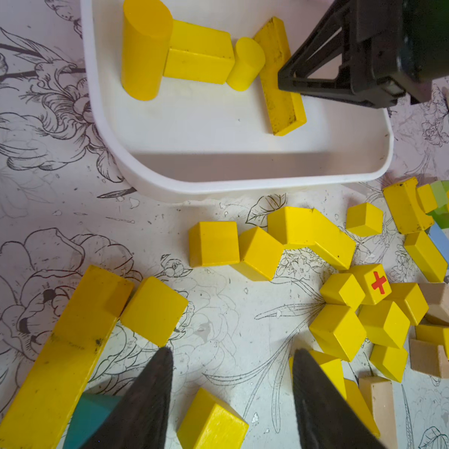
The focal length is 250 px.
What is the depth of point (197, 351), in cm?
18.7
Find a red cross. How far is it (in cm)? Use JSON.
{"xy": [377, 284], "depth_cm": 23.9}
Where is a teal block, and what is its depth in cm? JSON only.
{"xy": [89, 416], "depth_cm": 14.4}
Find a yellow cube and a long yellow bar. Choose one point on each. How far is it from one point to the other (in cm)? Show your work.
Yellow cube: pixel (212, 423), depth ≈ 15.4 cm
Long yellow bar: pixel (62, 357), depth ≈ 14.1 cm
Difference across the image ≈ 9.4 cm
Depth difference = 15.4 - 14.1 = 1.3 cm
Straight-line distance = √(difference across the image² + depth difference²) = √(9.4² + 1.3²) = 9.5 cm
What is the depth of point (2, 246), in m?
0.152
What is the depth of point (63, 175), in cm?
17.4
